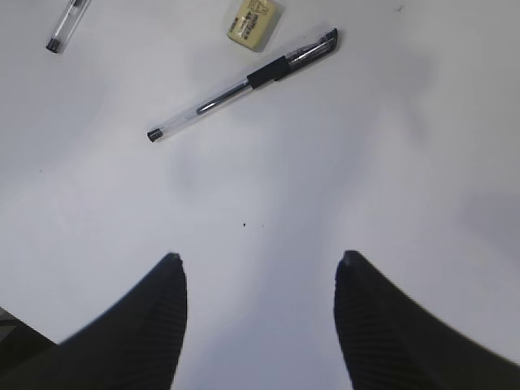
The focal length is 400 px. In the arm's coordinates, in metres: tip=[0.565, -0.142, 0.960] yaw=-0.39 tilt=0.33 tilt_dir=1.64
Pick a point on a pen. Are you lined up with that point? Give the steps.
Pen: pixel (298, 58)
Spot straight below the gripper: (288, 185)
Error right in the image: about 0.006 m
Error up in the image: about 0.087 m
Image right, in the arm's axes = (cos(yaw), sin(yaw)) = (cos(-0.39), sin(-0.39)) = (0.925, -0.380)
Image up, in the arm's axes = (-sin(yaw), cos(yaw)) = (0.380, 0.925)
Move = error right * image right + error up * image up = 0.006 * (0.925, -0.380) + 0.087 * (0.380, 0.925) = (0.039, 0.078) m
Goal = tip + move = (0.565, -0.142) + (0.039, 0.078) = (0.604, -0.064) m
Length of the move = sqrt(0.039^2 + 0.078^2) = 0.087 m
Lined up (within 0.02 m)? 0.087 >= 0.02, so no
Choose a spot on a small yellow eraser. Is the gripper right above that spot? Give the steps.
Small yellow eraser: pixel (255, 14)
Spot straight below the gripper: (288, 185)
Error right in the image: about -0.023 m
Error up in the image: about 0.117 m
Image right, in the arm's axes = (cos(yaw), sin(yaw)) = (cos(-0.39), sin(-0.39)) = (0.925, -0.380)
Image up, in the arm's axes = (-sin(yaw), cos(yaw)) = (0.380, 0.925)
Move = error right * image right + error up * image up = -0.023 * (0.925, -0.380) + 0.117 * (0.380, 0.925) = (0.023, 0.117) m
Goal = tip + move = (0.565, -0.142) + (0.023, 0.117) = (0.588, -0.025) m
Length of the move = sqrt(0.023^2 + 0.117^2) = 0.119 m
Lined up (within 0.02 m)? 0.119 >= 0.02, so no
